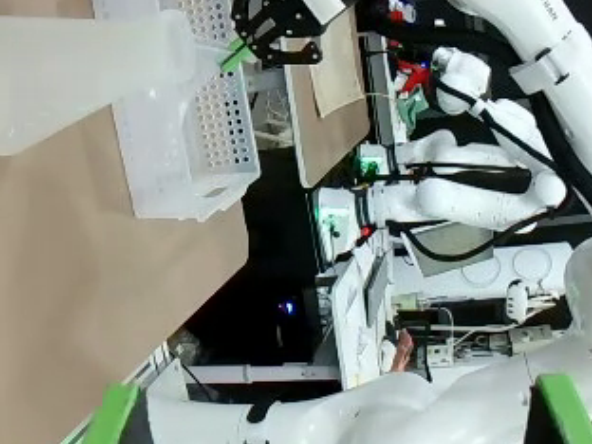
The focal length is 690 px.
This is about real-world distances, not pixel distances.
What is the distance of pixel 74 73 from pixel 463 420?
564 mm

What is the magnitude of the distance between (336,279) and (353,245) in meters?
0.12

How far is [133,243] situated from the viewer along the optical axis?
676 mm

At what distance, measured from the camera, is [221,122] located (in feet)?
2.75

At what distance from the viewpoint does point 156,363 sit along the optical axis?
0.94 m

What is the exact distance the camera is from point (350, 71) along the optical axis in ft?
8.28

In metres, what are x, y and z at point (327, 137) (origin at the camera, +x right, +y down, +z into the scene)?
(0.096, -0.261, 2.118)

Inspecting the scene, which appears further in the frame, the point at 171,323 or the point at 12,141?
the point at 171,323

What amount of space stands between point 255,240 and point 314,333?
1026 millimetres

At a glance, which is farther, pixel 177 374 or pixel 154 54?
pixel 177 374

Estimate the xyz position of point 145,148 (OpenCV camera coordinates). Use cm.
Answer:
(-14.9, -7.1, 66.5)

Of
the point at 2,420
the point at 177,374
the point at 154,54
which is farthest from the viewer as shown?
the point at 177,374

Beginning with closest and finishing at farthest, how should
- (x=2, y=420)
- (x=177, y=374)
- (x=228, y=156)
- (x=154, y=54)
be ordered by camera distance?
(x=154, y=54), (x=2, y=420), (x=228, y=156), (x=177, y=374)

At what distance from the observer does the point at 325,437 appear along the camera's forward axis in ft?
2.70

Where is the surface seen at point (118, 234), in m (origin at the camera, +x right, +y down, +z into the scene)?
(-0.172, 0.012, 0.653)

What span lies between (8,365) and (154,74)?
0.788ft

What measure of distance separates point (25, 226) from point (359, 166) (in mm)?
2057

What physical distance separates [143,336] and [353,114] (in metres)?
1.95

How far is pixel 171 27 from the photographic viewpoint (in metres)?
0.42

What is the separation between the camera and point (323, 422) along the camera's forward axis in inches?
32.77

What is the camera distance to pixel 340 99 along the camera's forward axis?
90.64 inches

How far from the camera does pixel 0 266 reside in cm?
47.8
